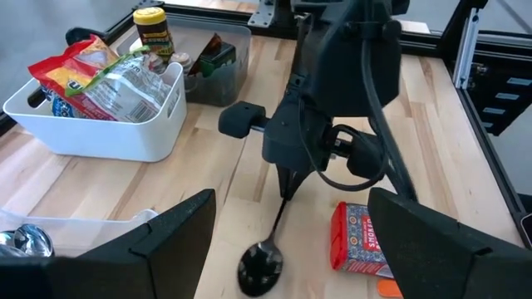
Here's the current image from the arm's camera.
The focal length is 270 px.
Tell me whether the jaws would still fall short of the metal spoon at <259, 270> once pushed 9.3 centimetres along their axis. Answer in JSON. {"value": true}
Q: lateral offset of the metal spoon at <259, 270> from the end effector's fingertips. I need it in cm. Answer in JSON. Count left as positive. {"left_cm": 2}
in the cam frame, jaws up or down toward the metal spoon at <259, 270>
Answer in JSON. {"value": "down"}
